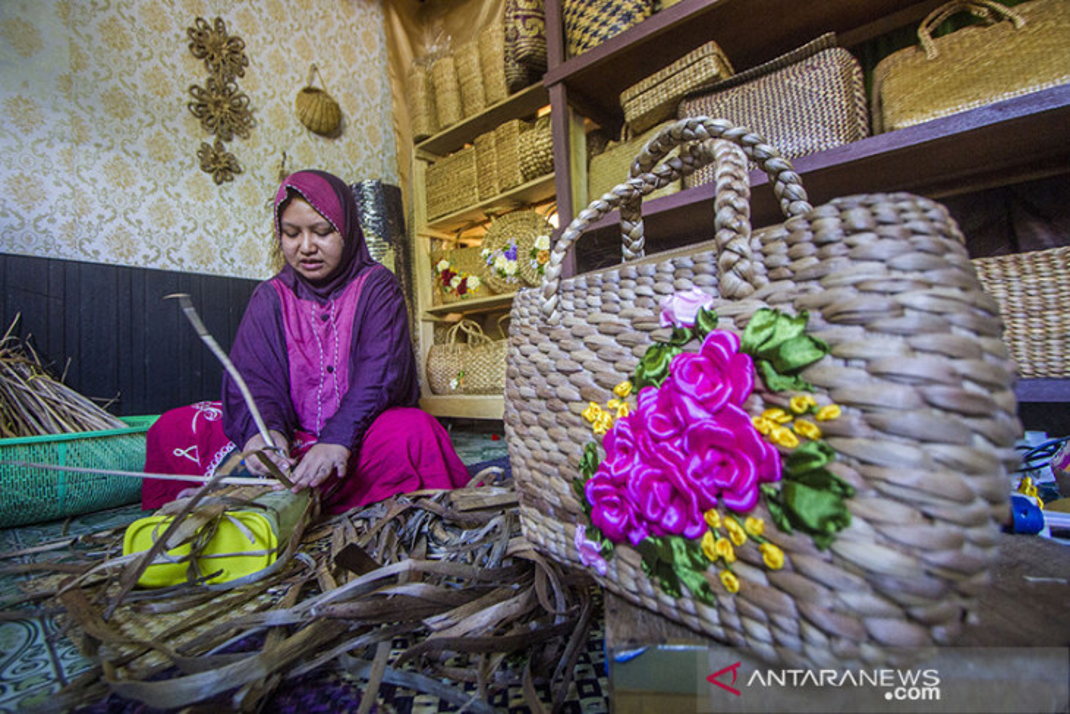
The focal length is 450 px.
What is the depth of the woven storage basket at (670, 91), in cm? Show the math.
Edge pixels: (624, 120), (728, 59)
True size ~ 33.8 cm
Size in the image = sqrt((728 - 624)**2 + (120 - 59)**2) = 121 px
Distance = focal length * true size / size in the image = 450 * 33.8 / 121 = 125.7 cm
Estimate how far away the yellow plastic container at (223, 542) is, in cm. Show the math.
Edge pixels: (121, 548), (306, 512)
True size ~ 26.9 cm
Size in the image = sqrt((306 - 121)**2 + (548 - 512)**2) = 188 px
Distance = focal length * true size / size in the image = 450 * 26.9 / 188 = 64.4 cm
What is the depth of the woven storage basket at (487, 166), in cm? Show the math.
Edge pixels: (484, 133), (490, 198)
True size ~ 33.4 cm
Size in the image = sqrt((490 - 484)**2 + (198 - 133)**2) = 65 px
Distance = focal length * true size / size in the image = 450 * 33.4 / 65 = 231.2 cm
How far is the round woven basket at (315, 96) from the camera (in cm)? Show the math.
Edge pixels: (307, 76), (340, 135)
True size ~ 36.1 cm
Size in the image = sqrt((340 - 307)**2 + (135 - 76)**2) = 68 px
Distance = focal length * true size / size in the image = 450 * 36.1 / 68 = 238.9 cm
